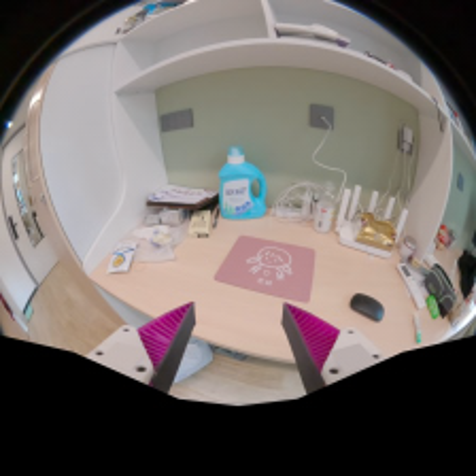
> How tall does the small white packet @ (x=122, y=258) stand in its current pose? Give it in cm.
2.2 centimeters.
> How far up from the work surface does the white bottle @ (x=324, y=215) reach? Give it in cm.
17.6 centimeters.
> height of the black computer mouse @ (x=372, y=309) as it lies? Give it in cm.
2.4 centimeters.
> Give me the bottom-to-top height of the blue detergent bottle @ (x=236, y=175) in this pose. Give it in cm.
25.8 centimeters.
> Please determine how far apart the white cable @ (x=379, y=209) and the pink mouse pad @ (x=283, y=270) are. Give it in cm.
50.4 centimeters.
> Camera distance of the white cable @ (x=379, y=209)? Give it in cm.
59.2 centimeters.
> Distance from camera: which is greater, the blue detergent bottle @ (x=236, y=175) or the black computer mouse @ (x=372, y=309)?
The blue detergent bottle.
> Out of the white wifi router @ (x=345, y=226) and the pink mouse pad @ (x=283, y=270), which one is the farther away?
The white wifi router.
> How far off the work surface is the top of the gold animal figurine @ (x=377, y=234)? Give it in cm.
11.1 centimeters.
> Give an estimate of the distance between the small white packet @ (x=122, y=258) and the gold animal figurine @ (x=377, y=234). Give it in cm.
87.0 centimeters.
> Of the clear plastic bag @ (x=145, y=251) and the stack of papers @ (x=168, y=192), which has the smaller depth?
The clear plastic bag.
